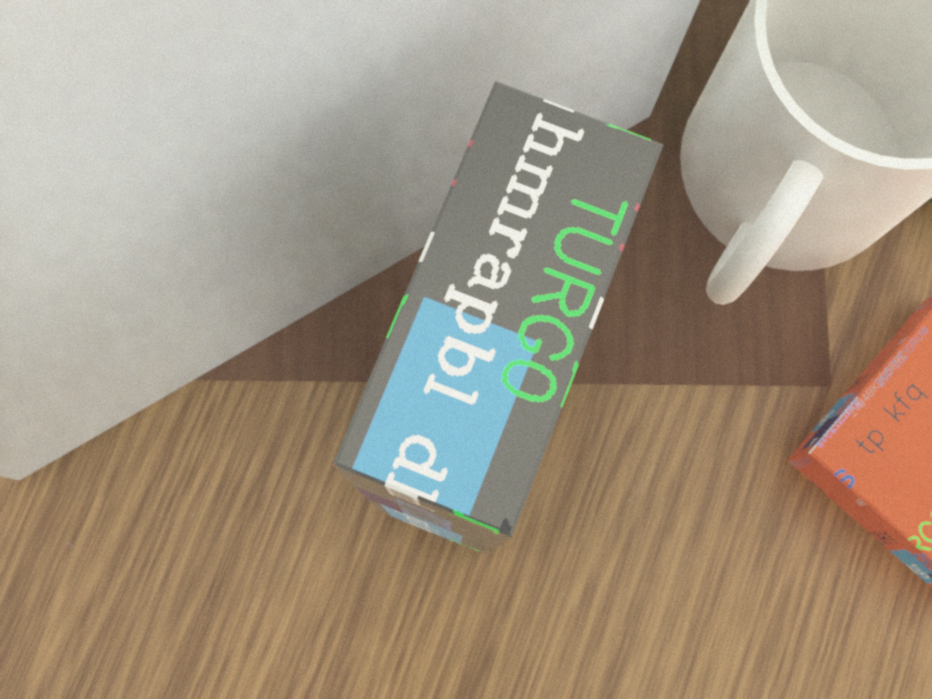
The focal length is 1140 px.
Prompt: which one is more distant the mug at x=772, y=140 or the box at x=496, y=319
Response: the mug

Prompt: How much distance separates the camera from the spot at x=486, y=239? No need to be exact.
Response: 241 millimetres

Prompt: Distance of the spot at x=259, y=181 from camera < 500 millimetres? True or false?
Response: true

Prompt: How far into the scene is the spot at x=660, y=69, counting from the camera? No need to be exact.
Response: 383 millimetres

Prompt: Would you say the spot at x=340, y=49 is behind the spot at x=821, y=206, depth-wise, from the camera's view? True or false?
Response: false

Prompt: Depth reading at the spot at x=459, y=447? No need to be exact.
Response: 232 millimetres

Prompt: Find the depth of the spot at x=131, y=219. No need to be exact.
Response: 261 millimetres

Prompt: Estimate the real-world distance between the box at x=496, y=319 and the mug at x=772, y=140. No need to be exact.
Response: 140 millimetres

